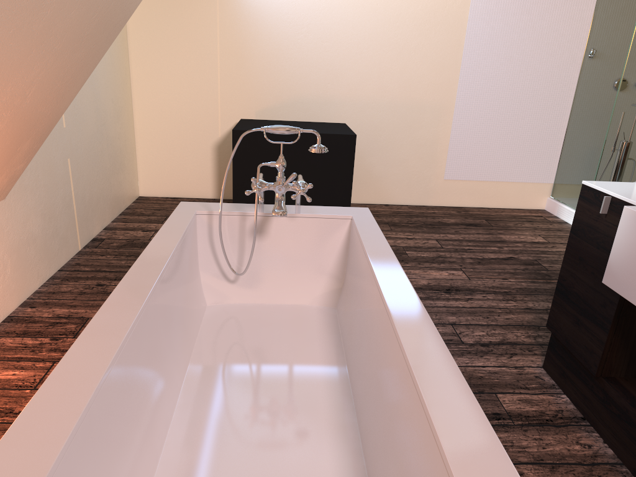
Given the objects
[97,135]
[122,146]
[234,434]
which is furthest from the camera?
[122,146]

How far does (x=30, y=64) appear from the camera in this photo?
178 cm

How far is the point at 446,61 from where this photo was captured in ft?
15.8

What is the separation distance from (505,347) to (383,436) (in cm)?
150

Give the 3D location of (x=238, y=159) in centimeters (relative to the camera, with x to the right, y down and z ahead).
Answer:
(-57, -72, 391)

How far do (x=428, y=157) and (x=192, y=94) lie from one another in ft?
7.21

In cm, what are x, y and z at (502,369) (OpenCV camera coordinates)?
(82, 48, 244)

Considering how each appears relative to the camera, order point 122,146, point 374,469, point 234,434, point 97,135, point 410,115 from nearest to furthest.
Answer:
point 374,469 < point 234,434 < point 97,135 < point 122,146 < point 410,115

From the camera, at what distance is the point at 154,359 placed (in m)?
1.46

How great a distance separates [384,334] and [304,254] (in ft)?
2.93

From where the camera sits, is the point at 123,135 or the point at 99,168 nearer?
the point at 99,168

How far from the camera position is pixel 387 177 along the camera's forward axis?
5.16 meters

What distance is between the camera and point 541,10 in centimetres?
470

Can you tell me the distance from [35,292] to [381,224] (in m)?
2.64

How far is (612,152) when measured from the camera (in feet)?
14.2

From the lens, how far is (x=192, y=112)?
4.84 metres

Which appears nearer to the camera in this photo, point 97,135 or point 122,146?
point 97,135

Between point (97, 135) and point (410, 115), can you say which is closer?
point (97, 135)

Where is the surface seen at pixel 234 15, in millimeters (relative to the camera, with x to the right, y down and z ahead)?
(-699, -2047, 4603)

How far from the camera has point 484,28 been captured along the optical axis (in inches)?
186

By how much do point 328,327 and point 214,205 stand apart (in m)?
0.70

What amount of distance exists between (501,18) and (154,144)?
3.21m

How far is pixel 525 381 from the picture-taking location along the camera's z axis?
7.72 ft
